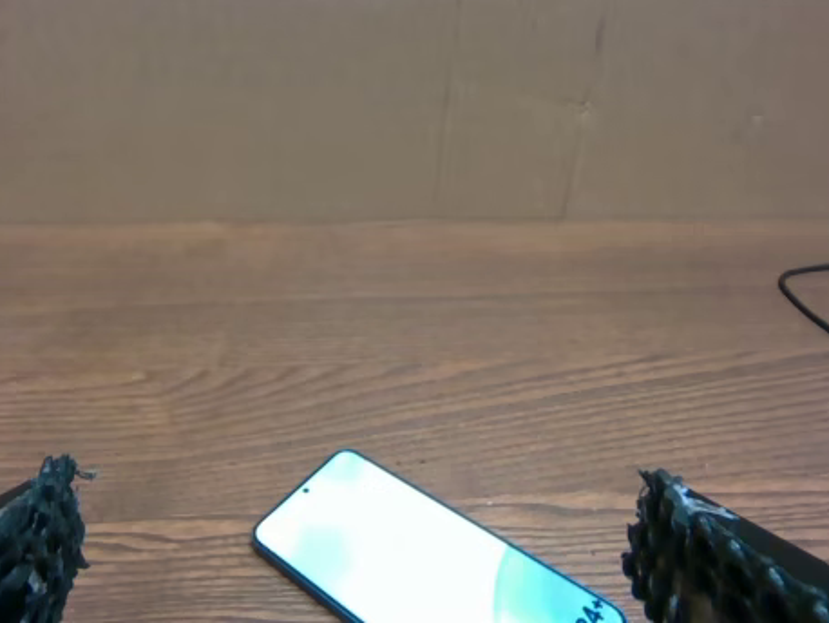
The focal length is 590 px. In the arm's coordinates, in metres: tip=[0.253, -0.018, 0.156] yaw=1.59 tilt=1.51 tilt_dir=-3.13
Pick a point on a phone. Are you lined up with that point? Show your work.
Phone: at (386, 553)
Spot straight below the gripper: below the picture
Gap right in the picture ≈ 0.018 m
Gap up in the picture ≈ 0.112 m
Picture right, in the arm's axes = (cos(yaw), sin(yaw)) = (cos(1.59), sin(1.59)) = (-0.019, 1.000)
Picture up, in the arm's axes = (-sin(yaw), cos(yaw)) = (-1.000, -0.019)
Move = gap right × picture right + gap up × picture up = 0.018 × (-0.019, 1.000) + 0.112 × (-1.000, -0.019) = (-0.112, 0.016) m
Target = tip + move = (0.253, -0.018) + (-0.112, 0.016) = (0.141, -0.002) m
Distance to move = √((-0.112)² + 0.016²) = 0.113 m
Lined up (within 0.02 m)? 0.113 ≥ 0.02, so no
